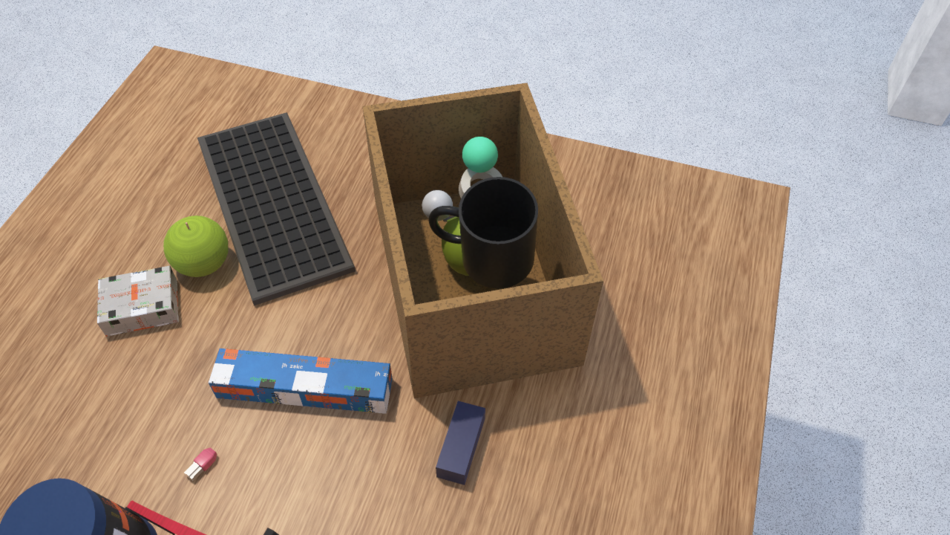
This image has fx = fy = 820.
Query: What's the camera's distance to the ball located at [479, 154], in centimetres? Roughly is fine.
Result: 96 cm.
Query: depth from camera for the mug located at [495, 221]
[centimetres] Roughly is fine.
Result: 96 cm.
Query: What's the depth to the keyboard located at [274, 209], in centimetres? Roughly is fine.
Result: 107 cm.
